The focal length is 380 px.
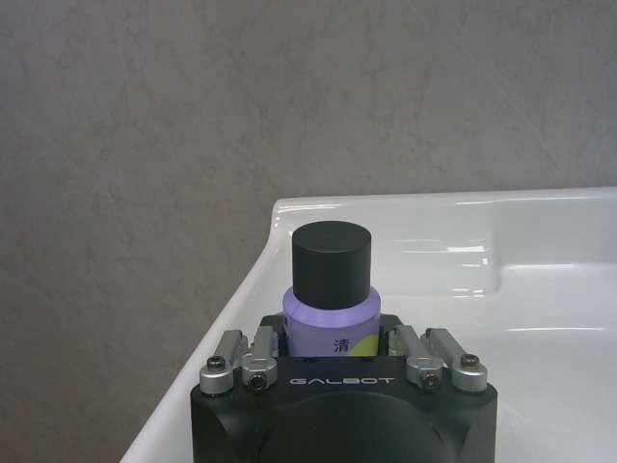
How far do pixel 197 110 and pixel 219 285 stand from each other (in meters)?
0.206

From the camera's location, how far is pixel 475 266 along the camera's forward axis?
0.331m

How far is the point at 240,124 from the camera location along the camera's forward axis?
0.384 metres

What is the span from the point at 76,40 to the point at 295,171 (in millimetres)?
262

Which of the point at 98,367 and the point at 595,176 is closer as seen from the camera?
the point at 595,176

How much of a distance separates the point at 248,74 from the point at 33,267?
16.04 inches

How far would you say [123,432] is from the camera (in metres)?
0.630

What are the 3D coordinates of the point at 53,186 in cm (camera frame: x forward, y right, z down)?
(45.4, -31.6, -6.4)

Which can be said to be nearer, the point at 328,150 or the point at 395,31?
the point at 395,31

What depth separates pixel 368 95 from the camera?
13.79 inches

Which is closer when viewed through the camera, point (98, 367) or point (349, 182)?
point (349, 182)

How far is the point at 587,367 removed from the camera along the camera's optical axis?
0.876 feet

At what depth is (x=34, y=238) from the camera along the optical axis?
492 mm

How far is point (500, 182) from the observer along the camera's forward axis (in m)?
0.358

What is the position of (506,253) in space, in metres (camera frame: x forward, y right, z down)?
(0.343, 0.177, 0.013)

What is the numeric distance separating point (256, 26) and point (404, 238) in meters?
0.240

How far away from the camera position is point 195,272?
46.6cm

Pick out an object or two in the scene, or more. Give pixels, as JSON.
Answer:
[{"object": "bottle", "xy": [332, 280]}]
